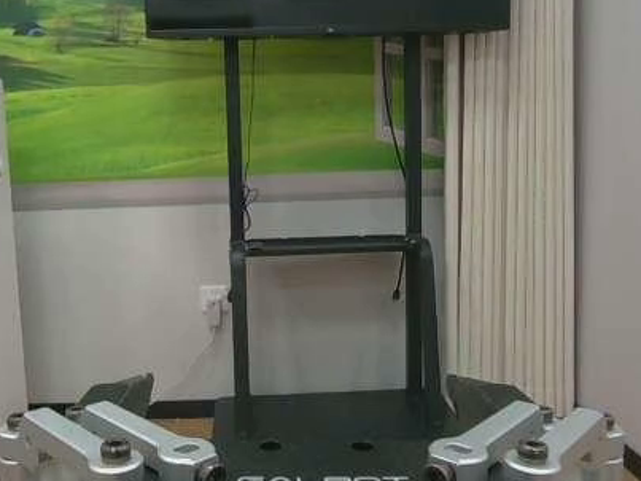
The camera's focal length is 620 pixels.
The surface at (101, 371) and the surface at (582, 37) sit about 6 ft from each other.
